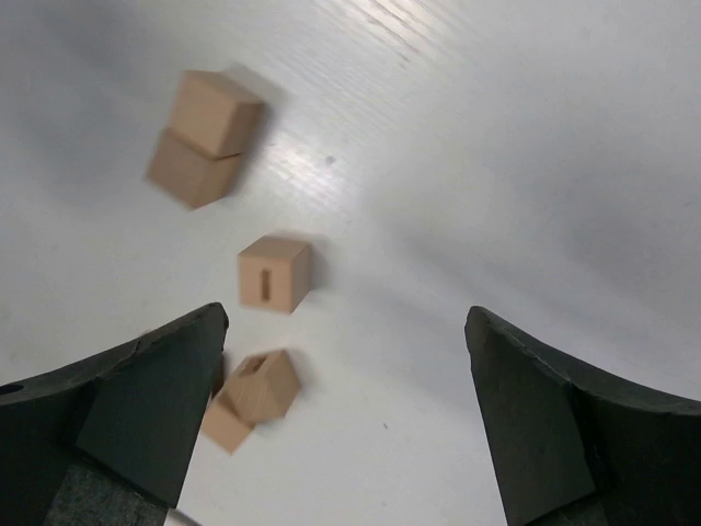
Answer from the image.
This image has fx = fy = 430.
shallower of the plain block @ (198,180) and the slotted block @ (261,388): plain block
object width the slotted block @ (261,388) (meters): 0.040
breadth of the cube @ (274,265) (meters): 0.038
